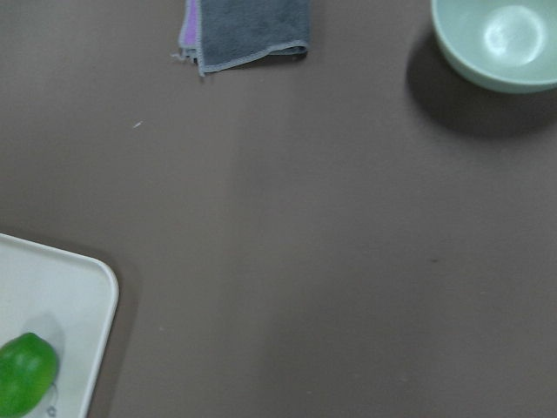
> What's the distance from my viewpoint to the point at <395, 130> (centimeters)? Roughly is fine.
34 centimeters.
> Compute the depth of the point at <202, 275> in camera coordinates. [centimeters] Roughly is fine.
36 centimeters.
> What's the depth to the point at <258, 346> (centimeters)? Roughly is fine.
34 centimeters.
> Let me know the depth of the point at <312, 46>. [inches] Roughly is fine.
15 inches.
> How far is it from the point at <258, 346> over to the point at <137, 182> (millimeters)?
193 millimeters.
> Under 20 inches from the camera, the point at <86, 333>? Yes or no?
Yes.
